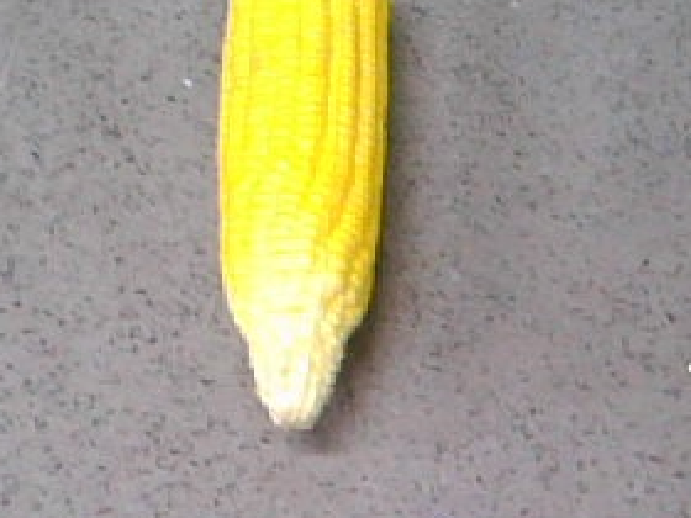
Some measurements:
Is the point at [354, 250] in excess of 20 inches from the lens? (Y/N) Answer: N.
Estimate the camera's range to the point at [652, 437]. Use a full sentence. Answer: In this image, the depth of the point at [652, 437] is roughly 12.9 inches.
What distance separates the point at [53, 455] from the camera? Tell me briefly. Answer: The point at [53, 455] is at a depth of 12.7 inches.
Depth of the point at [134, 102] from the viewer? Use a full sentence. Answer: In this image, the depth of the point at [134, 102] is roughly 16.3 inches.
I want to know how far the point at [568, 262] is from the camera. Tell me briefly. Answer: The depth of the point at [568, 262] is 14.5 inches.
What's nearer the camera in this picture, the point at [90, 6] or the point at [144, 467]? Use a full sentence. Answer: Weighing the point at [90, 6] against the point at [144, 467] for camera distance, the nearer is the point at [144, 467].
